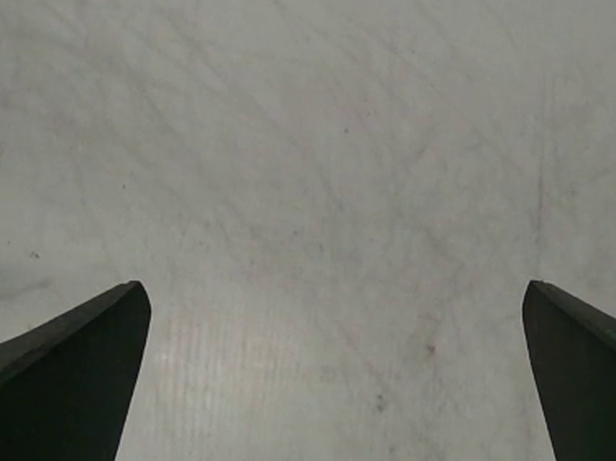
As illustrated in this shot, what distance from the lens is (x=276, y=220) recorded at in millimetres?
366

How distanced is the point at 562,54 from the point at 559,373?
44.4 centimetres

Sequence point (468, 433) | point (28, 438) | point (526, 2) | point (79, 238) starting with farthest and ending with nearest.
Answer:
point (526, 2)
point (468, 433)
point (79, 238)
point (28, 438)

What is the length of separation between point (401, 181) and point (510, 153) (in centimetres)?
10.4

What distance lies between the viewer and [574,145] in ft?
1.642

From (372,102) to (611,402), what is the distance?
1.071 feet

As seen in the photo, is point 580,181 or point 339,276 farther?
point 580,181

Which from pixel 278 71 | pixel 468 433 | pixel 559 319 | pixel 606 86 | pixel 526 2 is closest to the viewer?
pixel 559 319

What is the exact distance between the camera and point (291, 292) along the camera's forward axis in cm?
36.6

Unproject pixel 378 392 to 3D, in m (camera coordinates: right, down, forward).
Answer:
(0.040, 0.098, 0.387)

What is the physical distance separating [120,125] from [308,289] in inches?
5.30

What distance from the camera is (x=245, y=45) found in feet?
1.214

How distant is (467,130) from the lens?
1.463ft

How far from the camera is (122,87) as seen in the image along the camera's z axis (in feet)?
1.092

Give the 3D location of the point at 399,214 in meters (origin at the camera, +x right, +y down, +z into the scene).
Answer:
(0.055, -0.010, 0.408)

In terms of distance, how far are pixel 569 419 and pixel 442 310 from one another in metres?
0.300

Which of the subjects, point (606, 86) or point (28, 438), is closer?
point (28, 438)

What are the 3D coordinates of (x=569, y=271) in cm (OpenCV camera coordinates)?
(19.5, 3.1, 48.1)

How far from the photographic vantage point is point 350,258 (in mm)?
387

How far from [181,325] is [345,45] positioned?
20.0cm

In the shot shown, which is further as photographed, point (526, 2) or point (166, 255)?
point (526, 2)

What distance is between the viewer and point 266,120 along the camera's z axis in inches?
14.59

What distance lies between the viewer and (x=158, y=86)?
34.2 centimetres
